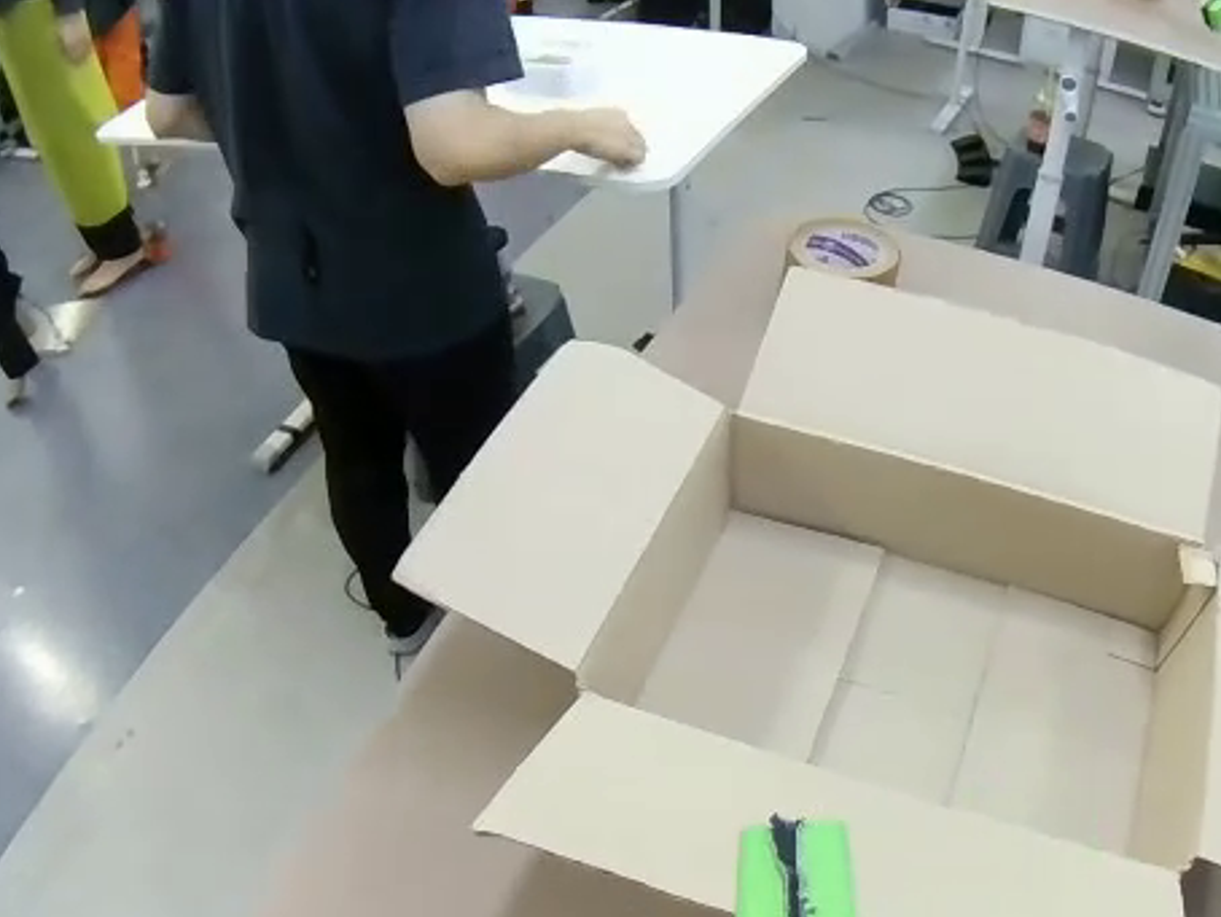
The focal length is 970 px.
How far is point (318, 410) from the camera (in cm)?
130.9
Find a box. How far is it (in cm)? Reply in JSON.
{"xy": [907, 595], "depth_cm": 70.6}
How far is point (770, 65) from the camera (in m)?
1.367
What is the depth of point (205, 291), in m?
2.452
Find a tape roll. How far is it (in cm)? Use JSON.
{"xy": [843, 246], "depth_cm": 93.3}
